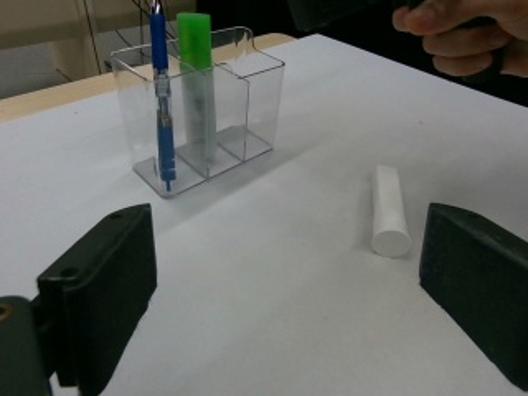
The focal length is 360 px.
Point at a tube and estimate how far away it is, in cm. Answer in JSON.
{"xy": [390, 212], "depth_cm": 26.4}
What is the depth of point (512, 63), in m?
0.255
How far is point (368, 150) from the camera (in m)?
0.367
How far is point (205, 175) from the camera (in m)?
0.302
